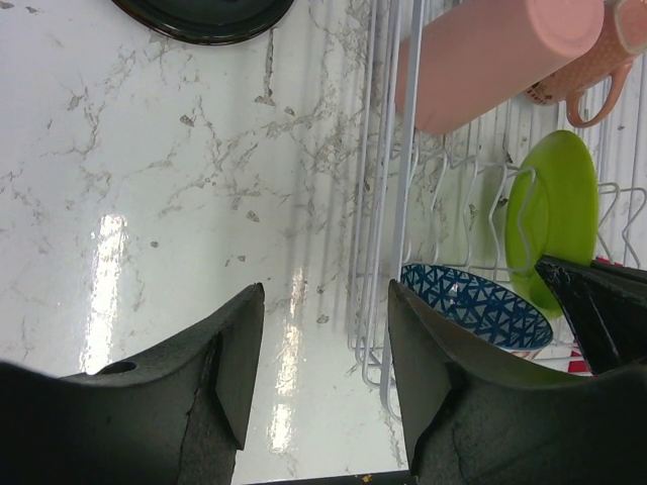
Q1. The spot at (376,199): more than 0.2 metres from the lens or not?
A1. Yep.

Q2. The spot at (342,284): more than 0.2 metres from the lens or not?
A2. Yep.

Q3. The spot at (364,458): more than 0.19 metres from the lens or not?
A3. Yep.

Q4. The spot at (307,220): more than 0.51 metres from the lens or not?
A4. Nope.

Q5. The spot at (494,136): more than 0.6 metres from the lens or not?
A5. Nope.

Q6. The spot at (367,389): more than 0.3 metres from the lens or not?
A6. Yep.

Q7. How far is the spot at (438,455) from the spot at (367,389)? (Unit: metres)
A7. 0.288 metres.

